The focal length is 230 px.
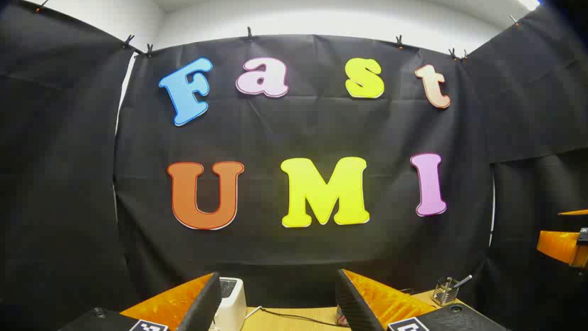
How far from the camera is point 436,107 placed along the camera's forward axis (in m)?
0.878

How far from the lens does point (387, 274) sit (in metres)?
0.759

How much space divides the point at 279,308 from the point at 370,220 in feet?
1.636

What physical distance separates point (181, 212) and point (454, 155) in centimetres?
115.1

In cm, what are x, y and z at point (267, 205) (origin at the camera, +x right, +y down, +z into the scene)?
(-9.2, 15.7, 77.6)

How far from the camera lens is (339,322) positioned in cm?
54.2

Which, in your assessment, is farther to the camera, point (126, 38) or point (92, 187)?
point (126, 38)

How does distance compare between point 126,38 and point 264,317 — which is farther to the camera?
point 126,38

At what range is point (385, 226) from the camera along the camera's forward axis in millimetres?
791

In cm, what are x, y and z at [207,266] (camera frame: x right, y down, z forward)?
(-31.8, 42.4, 72.5)

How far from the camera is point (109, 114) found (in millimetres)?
708

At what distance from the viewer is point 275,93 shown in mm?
842

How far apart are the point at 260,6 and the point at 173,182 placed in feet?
3.759

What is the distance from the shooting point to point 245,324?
54.2cm

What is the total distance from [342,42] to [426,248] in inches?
43.05

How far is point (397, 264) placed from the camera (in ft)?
2.523

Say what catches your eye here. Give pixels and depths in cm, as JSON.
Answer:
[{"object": "white toaster", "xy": [227, 305], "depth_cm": 45.5}, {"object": "light wooden table", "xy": [285, 326], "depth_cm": 54.2}]

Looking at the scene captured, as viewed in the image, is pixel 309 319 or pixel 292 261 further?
pixel 292 261
